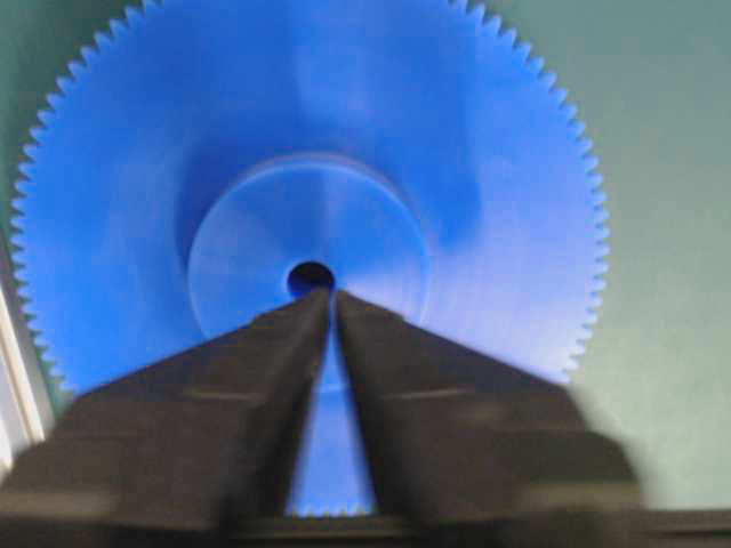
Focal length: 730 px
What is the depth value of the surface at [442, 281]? Depth: 20.2 cm.
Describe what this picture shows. A big blue gear with a round raised center and a hole in the middle lies on a green surface, with dark gripper fingers reaching over it from the bottom.
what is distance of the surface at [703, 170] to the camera It's about 20.7 cm away.
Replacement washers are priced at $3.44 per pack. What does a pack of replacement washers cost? $3.44 per pack
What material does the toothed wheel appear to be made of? Plastic, it seems
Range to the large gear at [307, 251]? 18.9 cm from the camera.
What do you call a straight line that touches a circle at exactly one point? It is called a tangent.
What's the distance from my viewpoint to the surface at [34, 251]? It's about 19.7 cm away.
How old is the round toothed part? Can't tell from the photo
